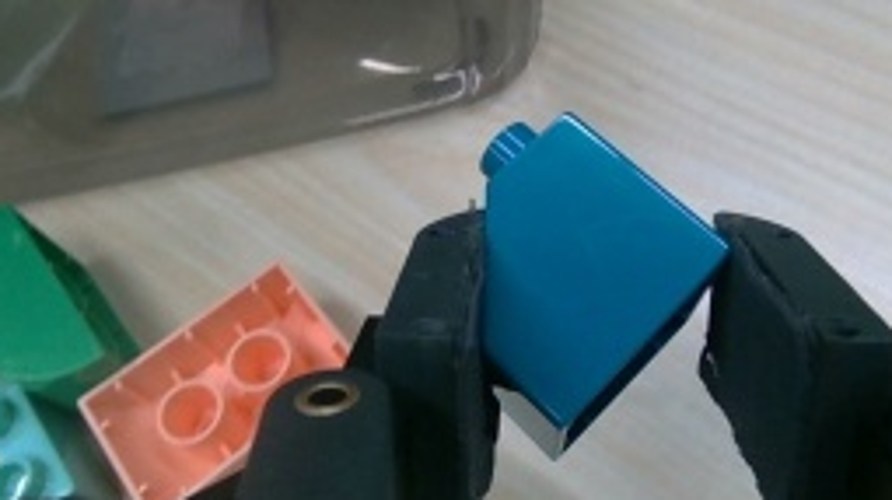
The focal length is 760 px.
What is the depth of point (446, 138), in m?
0.208
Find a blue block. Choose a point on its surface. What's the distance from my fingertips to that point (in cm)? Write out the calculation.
Where the fingertips would meet: at (597, 267), depth ≈ 11.2 cm
Blue block: at (603, 253), depth ≈ 9.2 cm
Forward = object depth - fingertip depth = 9.2 - 11.2 = -2.0 cm
Right of the fingertips ≈ -0.1 cm
Down from the fingertips ≈ -0.3 cm
Total distance = √(forward² + right² + down²) = √((-2.0)² + (-0.1)² + (-0.3)²) = 2.0 cm
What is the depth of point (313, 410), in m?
0.067
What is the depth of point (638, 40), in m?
0.224
